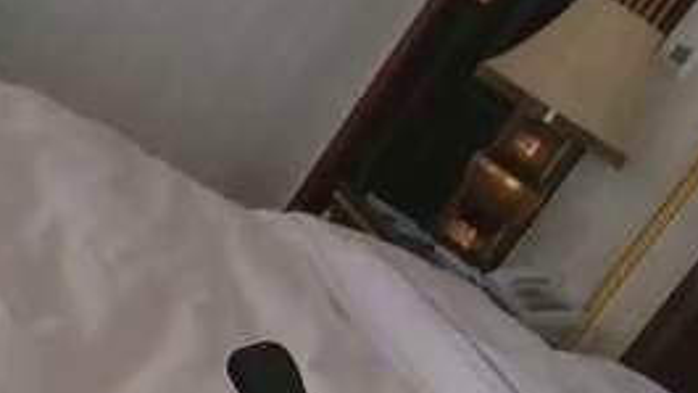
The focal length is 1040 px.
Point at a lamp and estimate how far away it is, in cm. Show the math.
Location: (578, 77)
Edges: (459, 188), (657, 31)
Apparent span = √((657 - 459)² + (188 - 31)²) = 253 px
Actual span ≈ 60.0 cm
Depth = focal length · actual span / apparent span = 1040 · 60.0 / 253 = 246.6 cm
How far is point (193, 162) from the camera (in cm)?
377.9
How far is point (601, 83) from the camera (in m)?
2.433
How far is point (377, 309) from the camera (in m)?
1.497
